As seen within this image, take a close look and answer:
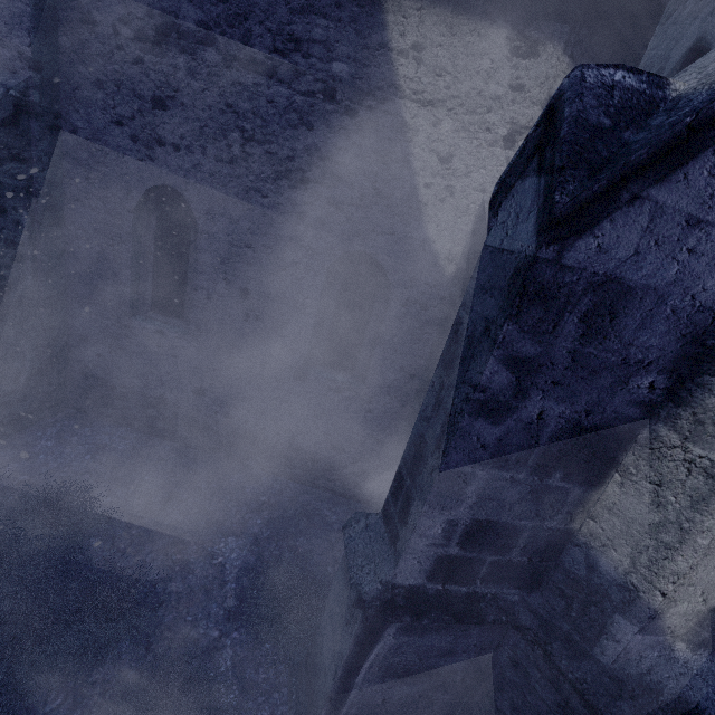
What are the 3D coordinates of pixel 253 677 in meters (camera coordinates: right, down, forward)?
(-1.09, 3.33, 3.72)

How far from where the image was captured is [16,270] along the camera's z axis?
4.93 meters

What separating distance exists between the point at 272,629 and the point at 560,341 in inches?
170

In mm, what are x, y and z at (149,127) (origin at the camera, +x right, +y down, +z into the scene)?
(-2750, -3030, 4719)

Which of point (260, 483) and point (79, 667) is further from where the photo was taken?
point (260, 483)

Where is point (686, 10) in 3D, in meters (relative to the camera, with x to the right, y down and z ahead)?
(2.77, -2.92, 3.01)

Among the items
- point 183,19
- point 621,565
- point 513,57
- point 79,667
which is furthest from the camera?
point 183,19

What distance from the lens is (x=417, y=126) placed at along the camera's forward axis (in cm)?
431

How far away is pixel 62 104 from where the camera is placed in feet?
15.6

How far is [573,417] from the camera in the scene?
199cm

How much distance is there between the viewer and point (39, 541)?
4109mm

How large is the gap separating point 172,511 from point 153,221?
4.28 metres

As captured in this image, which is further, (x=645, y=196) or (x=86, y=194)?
(x=86, y=194)

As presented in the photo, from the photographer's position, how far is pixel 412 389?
18.0ft

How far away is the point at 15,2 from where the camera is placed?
4125 mm

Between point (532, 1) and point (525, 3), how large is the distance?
0.07 metres

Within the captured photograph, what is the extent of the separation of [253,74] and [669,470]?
5592 mm

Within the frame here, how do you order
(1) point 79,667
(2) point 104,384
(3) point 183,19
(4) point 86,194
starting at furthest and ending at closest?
(2) point 104,384, (4) point 86,194, (3) point 183,19, (1) point 79,667

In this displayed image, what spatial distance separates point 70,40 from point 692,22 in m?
6.62

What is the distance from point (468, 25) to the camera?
3.92 m

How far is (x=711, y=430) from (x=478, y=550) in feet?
4.78

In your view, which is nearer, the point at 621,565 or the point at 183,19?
the point at 621,565

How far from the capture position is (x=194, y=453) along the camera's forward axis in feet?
20.9
